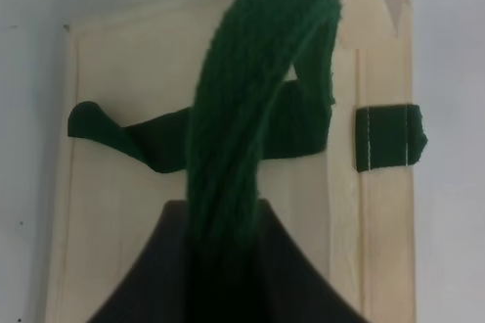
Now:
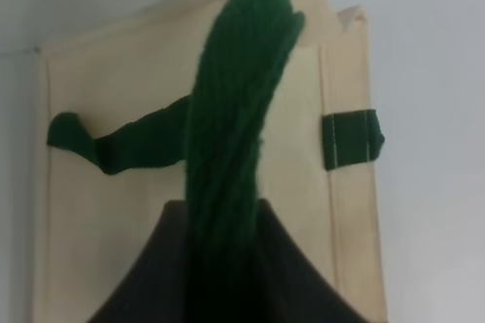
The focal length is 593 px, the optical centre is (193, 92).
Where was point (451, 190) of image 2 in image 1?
[458, 190]
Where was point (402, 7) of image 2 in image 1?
out of view
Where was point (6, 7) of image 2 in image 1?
out of view
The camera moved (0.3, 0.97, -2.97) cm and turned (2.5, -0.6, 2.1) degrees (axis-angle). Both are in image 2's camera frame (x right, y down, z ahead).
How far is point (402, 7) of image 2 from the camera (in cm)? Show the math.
Match in image 1: out of view, so can't triangulate
Depth by eye ~ 53.5 cm
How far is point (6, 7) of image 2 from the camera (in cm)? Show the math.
Match in image 1: out of view, so can't triangulate
Depth by eye ~ 50.8 cm
